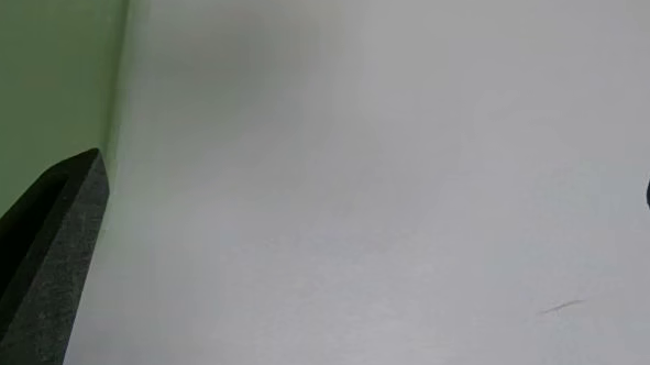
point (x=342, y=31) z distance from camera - 299 mm
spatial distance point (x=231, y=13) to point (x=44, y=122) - 85 mm
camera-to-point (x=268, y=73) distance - 293 mm
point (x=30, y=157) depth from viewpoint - 275 mm
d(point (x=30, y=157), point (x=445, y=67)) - 173 mm
